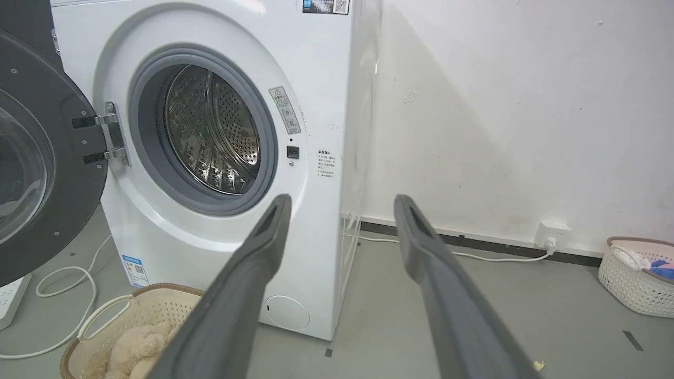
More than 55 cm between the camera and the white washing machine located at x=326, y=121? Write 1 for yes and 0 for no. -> 0
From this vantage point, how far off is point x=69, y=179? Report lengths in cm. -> It's about 48.2 cm away.
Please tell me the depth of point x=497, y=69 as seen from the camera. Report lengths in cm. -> 76.7 cm.
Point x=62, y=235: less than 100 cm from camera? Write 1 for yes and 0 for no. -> 1
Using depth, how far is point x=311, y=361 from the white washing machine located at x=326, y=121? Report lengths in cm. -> Roughly 54.5 cm.
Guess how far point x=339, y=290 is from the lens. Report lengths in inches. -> It's roughly 23.1 in from the lens.
